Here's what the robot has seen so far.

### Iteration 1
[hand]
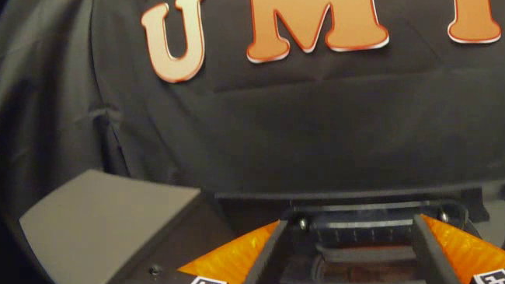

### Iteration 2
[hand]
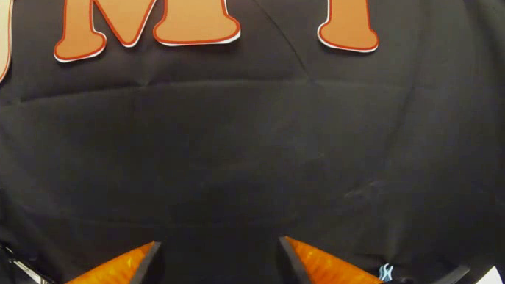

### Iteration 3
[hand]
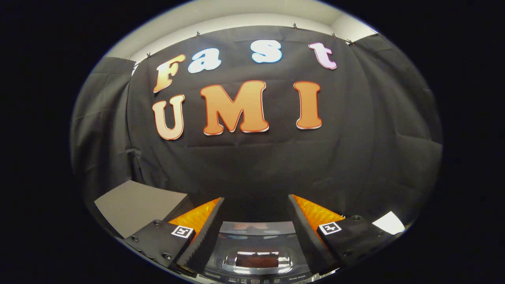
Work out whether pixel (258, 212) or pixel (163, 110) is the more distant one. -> Pixel (258, 212).
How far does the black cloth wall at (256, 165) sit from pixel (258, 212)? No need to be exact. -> 17 inches.
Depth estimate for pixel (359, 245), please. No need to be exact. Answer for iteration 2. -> 28 inches.
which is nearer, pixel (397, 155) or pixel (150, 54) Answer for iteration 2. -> Pixel (150, 54).
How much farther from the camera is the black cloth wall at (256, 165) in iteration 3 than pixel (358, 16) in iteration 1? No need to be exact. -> 10 inches.
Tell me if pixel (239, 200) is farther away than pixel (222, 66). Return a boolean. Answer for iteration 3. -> True
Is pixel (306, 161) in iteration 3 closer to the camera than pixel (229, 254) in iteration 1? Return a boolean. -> False
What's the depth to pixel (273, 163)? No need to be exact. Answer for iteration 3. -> 28 inches.
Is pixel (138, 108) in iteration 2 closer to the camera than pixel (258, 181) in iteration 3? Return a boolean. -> True
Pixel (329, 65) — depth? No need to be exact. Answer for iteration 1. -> 22 inches.
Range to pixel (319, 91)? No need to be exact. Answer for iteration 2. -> 18 inches.
